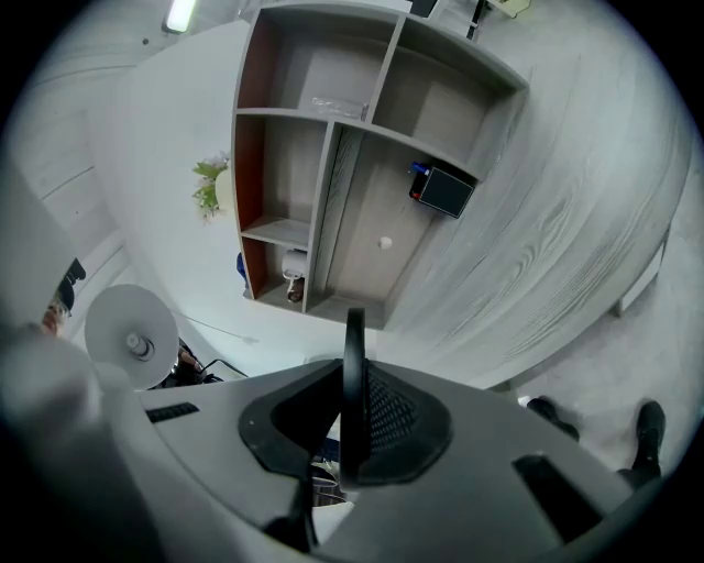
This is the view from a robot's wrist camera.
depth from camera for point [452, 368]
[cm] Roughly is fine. Looks like 26 cm.
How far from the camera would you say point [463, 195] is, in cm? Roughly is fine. About 29 cm.
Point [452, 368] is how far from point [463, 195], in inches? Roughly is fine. Approximately 14 in.
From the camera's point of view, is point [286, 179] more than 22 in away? No
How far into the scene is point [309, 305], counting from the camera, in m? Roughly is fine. Roughly 0.67 m.
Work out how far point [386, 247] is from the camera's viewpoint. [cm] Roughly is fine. Around 55 cm.
